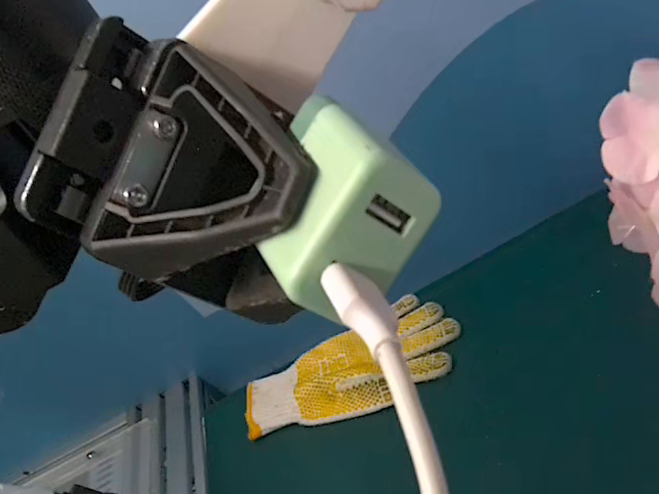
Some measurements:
* **pixel (558, 367) distance to camera (centimeters):** 58.7
* **pixel (489, 179) distance to camera (centimeters):** 76.1
* **pixel (272, 384) range from camera (centimeters):** 73.5
* **greater camera distance (pixel (405, 178), pixel (525, 187)):** pixel (525, 187)
